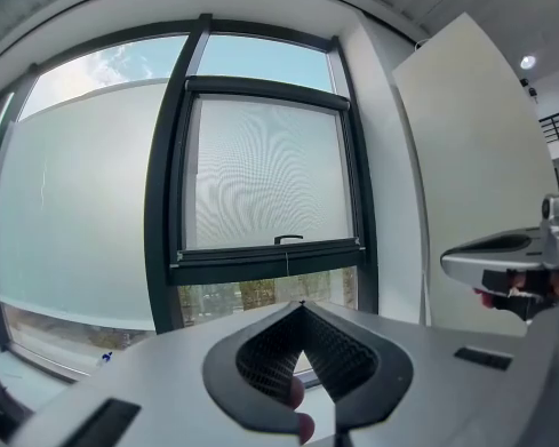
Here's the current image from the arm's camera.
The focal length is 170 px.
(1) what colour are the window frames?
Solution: dark grey, nearly black
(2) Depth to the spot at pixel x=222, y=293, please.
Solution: 708 millimeters
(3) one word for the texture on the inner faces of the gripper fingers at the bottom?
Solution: Textured
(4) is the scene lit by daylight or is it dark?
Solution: bright daylight through the windows
